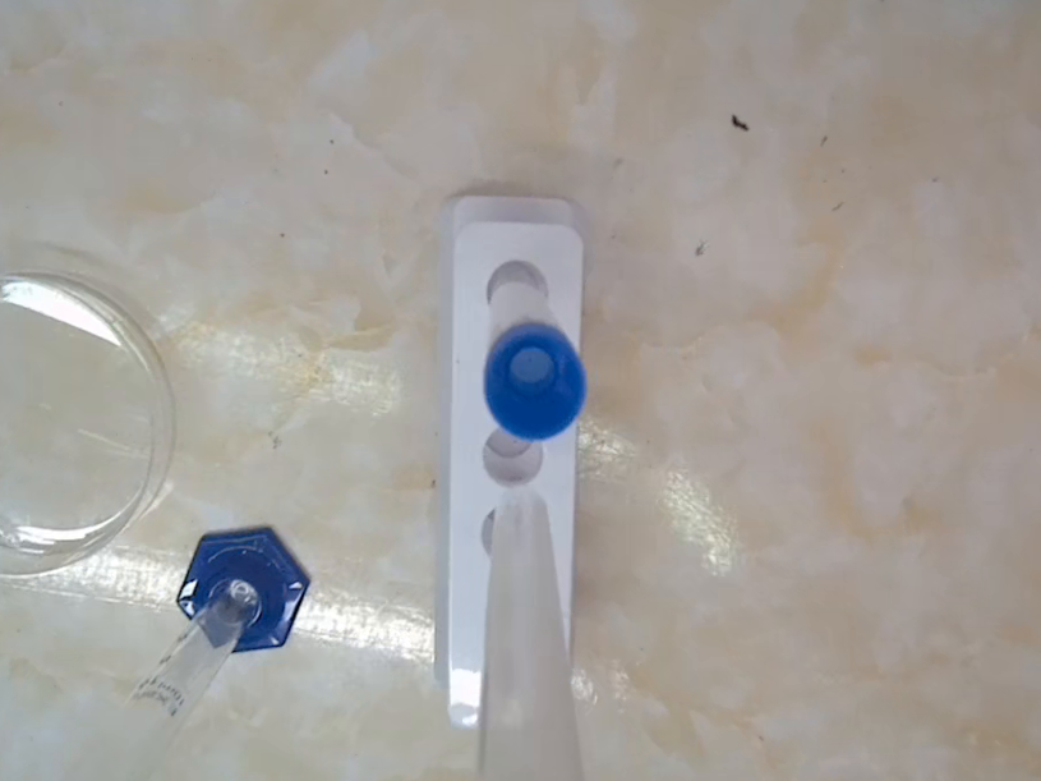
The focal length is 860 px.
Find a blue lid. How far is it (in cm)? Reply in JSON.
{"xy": [529, 368], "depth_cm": 12.9}
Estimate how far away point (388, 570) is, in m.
0.300
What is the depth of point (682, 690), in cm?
31.2
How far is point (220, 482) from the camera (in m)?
0.292
